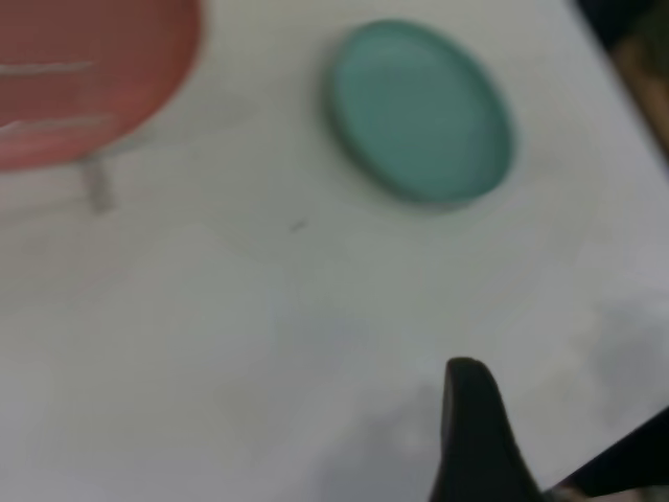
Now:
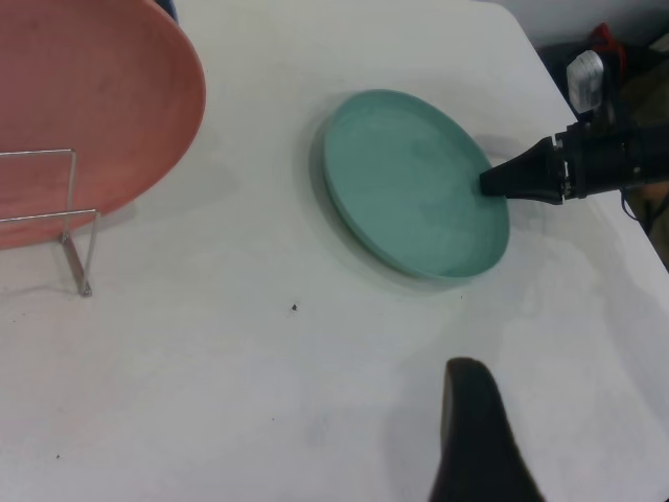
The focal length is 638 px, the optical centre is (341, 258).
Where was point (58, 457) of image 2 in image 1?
[86, 347]
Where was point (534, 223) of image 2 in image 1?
[545, 147]
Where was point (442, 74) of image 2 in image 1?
[453, 3]
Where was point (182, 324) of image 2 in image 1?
[195, 237]
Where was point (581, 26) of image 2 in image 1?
out of view
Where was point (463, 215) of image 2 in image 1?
[470, 140]
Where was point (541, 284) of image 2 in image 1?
[550, 206]
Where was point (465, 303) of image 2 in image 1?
[470, 223]
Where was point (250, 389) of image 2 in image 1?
[259, 295]
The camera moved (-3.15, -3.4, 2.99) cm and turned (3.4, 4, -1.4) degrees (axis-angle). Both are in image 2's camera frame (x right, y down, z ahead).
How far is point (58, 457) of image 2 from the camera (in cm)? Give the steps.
In image 1: (86, 347)
Lens distortion: small
Without the rotation = (86, 347) rotated by (-3.4, -4, 1.4) degrees = (27, 382)
Shift in y = 382 - 457 = -75 px
Pixels from centre = 382 - 258 = 124 px
Depth = (focal length · move down - pixels from centre · move ahead) / shift = (638 · (-3.4) - 124 · 2.99) / (-75) = (-2169.2 - 370.76) / (-75) = -2539.96 / (-75) = 33.9 cm
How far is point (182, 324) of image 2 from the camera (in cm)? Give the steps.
In image 1: (195, 237)
Lens distortion: small
Without the rotation = (195, 237) rotated by (-3.4, -4, 1.4) degrees = (147, 271)
Shift in y = 271 - 324 = -53 px
Pixels from centre = 271 - 258 = 13 px
Depth = (focal length · move down - pixels from centre · move ahead) / shift = (638 · (-3.4) - 13 · 2.99) / (-53) = (-2169.2 - 38.87) / (-53) = -2208.07 / (-53) = 41.7 cm
